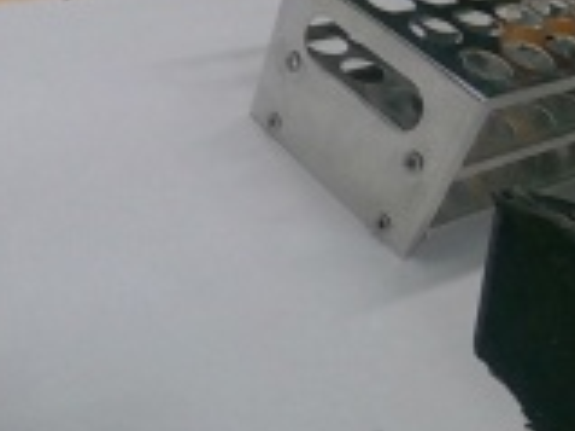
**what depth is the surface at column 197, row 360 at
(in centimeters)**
24.9

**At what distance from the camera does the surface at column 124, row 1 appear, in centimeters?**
42.0

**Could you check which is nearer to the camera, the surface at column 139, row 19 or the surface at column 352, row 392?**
surface at column 352, row 392

